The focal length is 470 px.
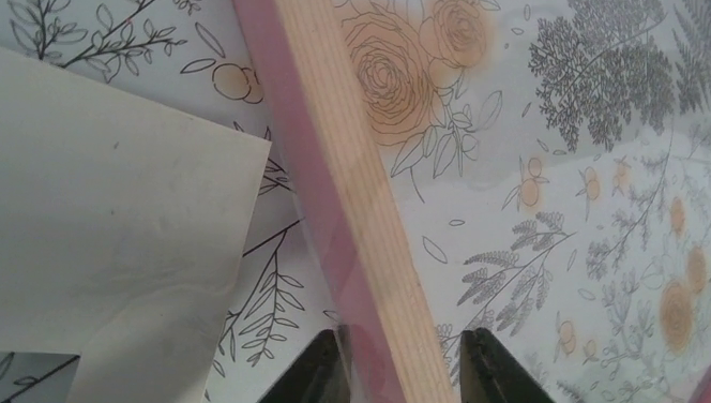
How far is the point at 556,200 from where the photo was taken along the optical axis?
18.7 centimetres

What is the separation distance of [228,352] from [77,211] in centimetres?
4.6

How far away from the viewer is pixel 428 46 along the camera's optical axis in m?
0.154

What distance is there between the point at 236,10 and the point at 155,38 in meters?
0.021

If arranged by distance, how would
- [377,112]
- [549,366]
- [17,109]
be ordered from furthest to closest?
[549,366]
[377,112]
[17,109]

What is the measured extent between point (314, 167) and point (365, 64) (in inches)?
1.75

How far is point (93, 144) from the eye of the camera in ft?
0.305

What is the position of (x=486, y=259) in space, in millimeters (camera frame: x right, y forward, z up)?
(47, 162, -21)

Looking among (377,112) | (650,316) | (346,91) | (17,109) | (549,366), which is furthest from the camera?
(650,316)

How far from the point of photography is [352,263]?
0.114 m

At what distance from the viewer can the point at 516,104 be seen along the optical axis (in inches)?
6.98

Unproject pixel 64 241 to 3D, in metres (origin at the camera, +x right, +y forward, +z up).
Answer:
(-0.054, 0.092, -0.007)

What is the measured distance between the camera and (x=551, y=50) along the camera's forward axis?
0.635 ft

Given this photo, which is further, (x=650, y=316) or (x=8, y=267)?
(x=650, y=316)

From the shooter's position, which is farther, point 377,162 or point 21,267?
point 377,162

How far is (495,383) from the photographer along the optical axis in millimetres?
66

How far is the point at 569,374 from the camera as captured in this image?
0.607ft

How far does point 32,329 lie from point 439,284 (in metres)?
0.105

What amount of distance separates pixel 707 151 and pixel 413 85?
0.828 ft

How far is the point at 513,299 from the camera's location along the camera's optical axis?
0.553ft

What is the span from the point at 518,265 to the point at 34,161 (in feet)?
0.489

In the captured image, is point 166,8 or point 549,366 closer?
point 166,8

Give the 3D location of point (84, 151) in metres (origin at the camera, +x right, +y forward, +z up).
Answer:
(-0.052, 0.092, 0.010)
